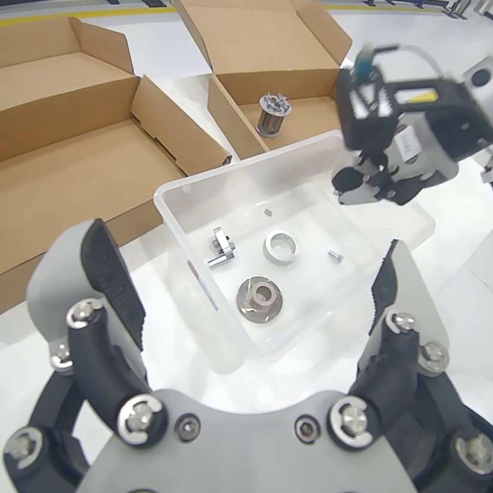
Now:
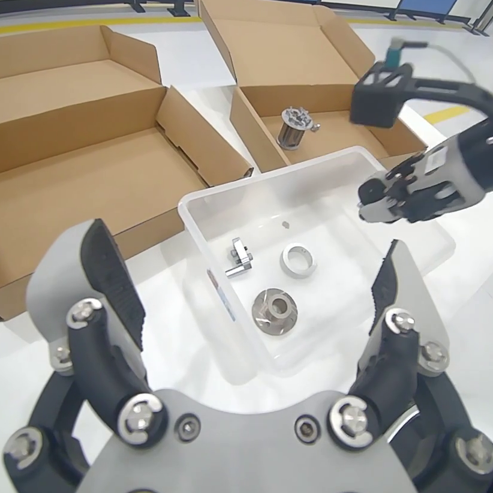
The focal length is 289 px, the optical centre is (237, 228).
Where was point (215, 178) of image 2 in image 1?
[193, 168]
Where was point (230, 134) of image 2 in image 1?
[208, 122]
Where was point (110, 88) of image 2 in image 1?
[81, 80]
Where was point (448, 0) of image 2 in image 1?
out of view
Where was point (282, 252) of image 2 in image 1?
[265, 240]
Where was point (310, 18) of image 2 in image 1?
[286, 3]
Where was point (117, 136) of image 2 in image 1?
[92, 130]
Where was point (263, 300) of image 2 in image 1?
[247, 289]
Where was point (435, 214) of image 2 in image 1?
[414, 195]
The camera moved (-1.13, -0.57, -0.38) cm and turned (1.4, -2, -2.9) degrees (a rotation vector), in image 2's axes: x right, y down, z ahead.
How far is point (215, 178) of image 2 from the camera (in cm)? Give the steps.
Match in image 1: (193, 168)
Lens distortion: small
With the camera's turn undone = (193, 168) rotated by (-1.4, 2, 2.9) degrees = (206, 174)
Shift in x = 206 - 215 = -9 px, too small to triangulate
Depth by eye ≈ 41.5 cm
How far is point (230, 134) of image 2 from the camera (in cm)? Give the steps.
Match in image 1: (208, 122)
Lens distortion: small
With the camera's turn undone = (208, 122) rotated by (-1.4, 2, 2.9) degrees = (224, 129)
Shift in x = 224 - 230 = -6 px, too small to triangulate
Depth by eye ≈ 53.1 cm
